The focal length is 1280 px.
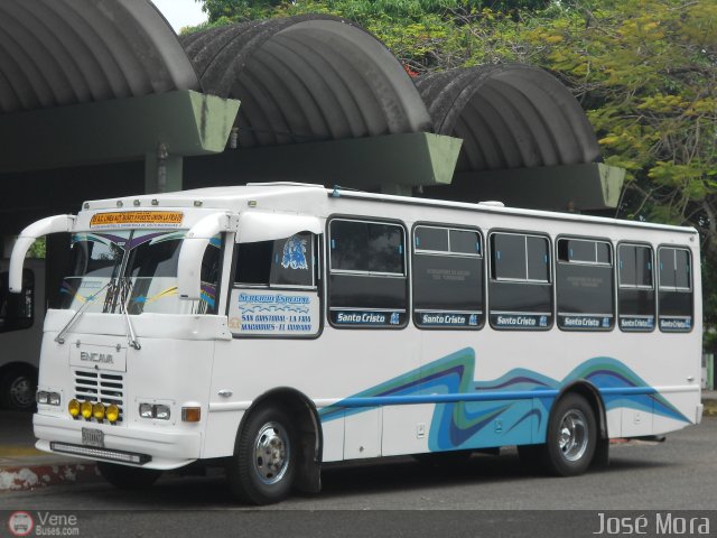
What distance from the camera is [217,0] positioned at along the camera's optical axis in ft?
135

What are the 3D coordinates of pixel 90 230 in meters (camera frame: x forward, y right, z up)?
(11.51, -2.42, 0.35)

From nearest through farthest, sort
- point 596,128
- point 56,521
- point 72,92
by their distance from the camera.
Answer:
1. point 56,521
2. point 72,92
3. point 596,128

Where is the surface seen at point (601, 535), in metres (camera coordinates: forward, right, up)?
(9.80, 1.86, -2.04)

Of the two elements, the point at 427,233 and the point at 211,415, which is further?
the point at 427,233

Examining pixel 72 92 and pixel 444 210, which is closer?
pixel 444 210

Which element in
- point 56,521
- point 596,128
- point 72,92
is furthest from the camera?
point 596,128

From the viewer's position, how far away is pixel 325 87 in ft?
59.4

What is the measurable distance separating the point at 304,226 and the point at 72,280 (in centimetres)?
222

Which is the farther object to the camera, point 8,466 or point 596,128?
point 596,128

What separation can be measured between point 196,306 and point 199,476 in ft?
11.5

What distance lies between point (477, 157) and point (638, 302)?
7.47 metres

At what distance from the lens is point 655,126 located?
24156mm

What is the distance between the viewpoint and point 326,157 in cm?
1916

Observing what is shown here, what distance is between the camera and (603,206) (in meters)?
21.3

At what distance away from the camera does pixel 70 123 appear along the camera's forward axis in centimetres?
1636

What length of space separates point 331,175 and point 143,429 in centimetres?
931

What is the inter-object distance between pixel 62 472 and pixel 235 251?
3.20 meters

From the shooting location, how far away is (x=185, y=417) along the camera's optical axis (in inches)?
404

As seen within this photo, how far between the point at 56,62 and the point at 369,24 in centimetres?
1977

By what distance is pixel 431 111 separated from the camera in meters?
18.4

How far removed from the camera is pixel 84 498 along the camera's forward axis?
11.4m

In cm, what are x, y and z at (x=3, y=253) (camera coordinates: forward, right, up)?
(3319, -922, 39)
